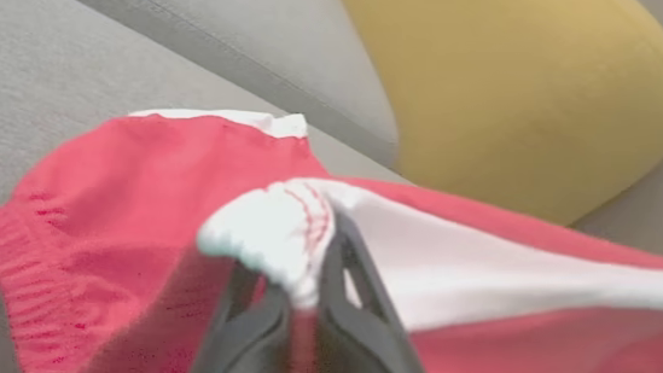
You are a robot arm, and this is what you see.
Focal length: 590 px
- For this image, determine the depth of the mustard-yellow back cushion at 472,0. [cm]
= 92
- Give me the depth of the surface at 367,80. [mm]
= 821
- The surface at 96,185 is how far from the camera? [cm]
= 21
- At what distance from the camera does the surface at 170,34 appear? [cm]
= 56
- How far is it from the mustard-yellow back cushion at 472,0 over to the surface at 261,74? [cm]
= 43
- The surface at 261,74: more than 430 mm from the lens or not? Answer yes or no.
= yes
